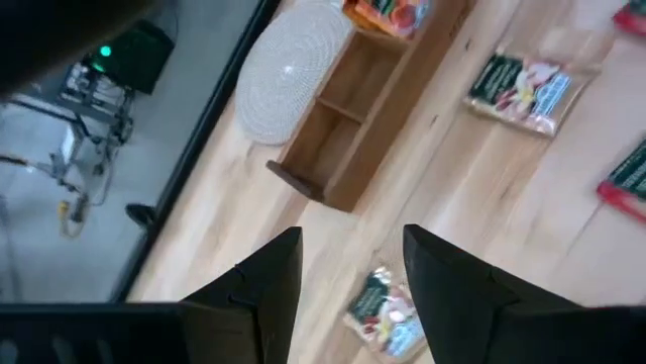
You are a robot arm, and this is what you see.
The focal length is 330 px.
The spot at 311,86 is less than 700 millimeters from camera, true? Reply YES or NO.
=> YES
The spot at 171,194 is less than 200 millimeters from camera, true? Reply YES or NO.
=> NO
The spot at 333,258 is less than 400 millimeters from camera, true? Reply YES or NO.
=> YES
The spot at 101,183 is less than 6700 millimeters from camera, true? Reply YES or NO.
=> YES
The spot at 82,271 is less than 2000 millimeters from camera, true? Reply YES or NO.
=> NO
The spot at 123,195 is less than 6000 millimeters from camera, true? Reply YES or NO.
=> YES
